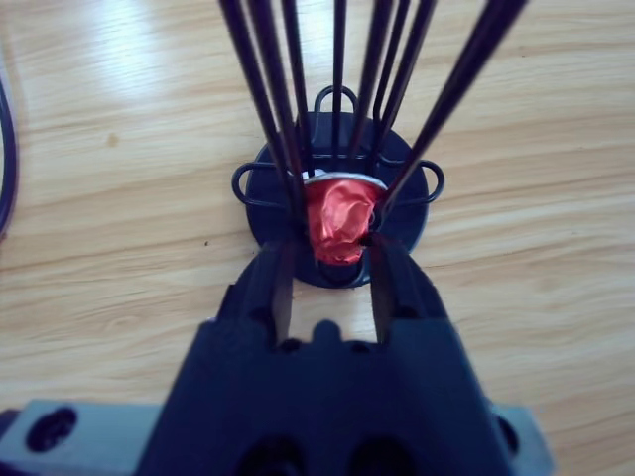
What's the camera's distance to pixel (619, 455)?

roughly 16.2 cm

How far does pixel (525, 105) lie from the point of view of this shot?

roughly 19.8 cm

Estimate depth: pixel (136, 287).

roughly 17.4 cm

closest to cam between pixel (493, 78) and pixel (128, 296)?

pixel (128, 296)

